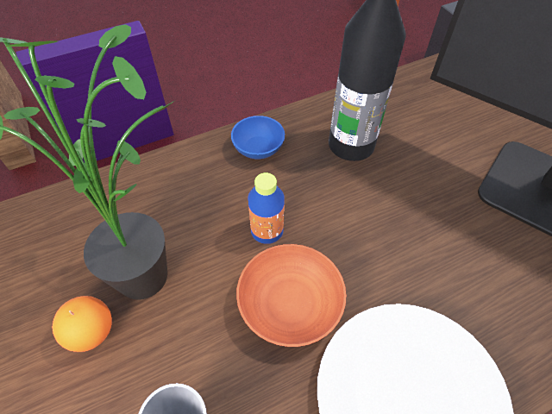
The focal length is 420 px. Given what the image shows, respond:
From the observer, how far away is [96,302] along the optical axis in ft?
1.842

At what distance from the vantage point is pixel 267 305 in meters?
0.612

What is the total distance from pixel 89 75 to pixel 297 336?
4.930 ft

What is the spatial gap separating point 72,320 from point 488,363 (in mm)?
537

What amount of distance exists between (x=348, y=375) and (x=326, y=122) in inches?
18.96

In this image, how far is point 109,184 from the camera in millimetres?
471

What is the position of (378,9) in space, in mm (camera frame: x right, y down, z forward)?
(137, -264, 565)

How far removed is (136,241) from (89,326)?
122 millimetres

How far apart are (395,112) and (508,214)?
291 millimetres

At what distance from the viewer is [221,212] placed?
0.711 meters

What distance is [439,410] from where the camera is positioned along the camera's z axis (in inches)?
20.94

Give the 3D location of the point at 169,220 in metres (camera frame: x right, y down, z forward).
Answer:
(-0.177, 0.022, 0.702)

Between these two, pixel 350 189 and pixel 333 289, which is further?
pixel 350 189

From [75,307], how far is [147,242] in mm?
122

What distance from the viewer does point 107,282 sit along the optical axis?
21.50 inches

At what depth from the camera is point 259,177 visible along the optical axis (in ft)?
1.940

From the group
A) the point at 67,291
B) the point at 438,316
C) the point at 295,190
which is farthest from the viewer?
the point at 295,190

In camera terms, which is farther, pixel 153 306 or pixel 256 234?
pixel 256 234

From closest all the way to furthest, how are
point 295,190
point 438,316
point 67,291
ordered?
point 438,316
point 67,291
point 295,190

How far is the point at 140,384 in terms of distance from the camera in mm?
554

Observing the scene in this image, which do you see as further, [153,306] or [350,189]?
[350,189]

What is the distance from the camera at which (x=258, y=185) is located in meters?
0.583

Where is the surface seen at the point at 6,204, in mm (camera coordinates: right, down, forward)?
(-460, -4, 720)
